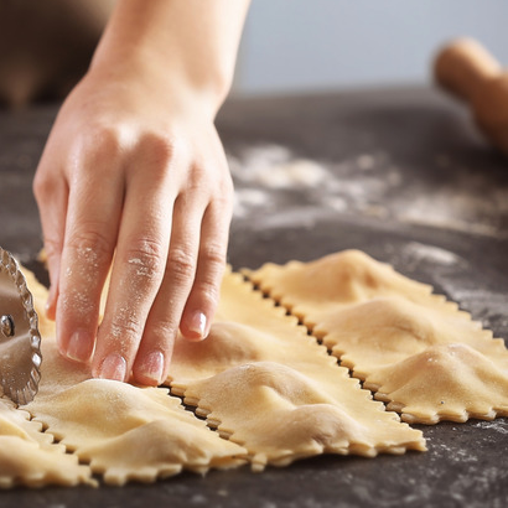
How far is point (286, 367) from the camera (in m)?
0.67
